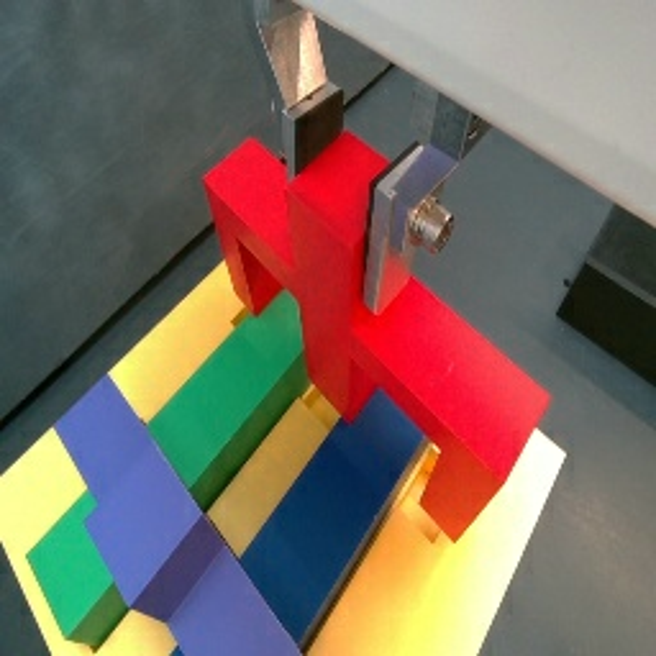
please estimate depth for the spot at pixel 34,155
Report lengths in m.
0.297 metres from the camera.
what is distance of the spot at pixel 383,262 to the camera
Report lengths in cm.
That's 12.6 centimetres.
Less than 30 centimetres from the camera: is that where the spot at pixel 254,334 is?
yes
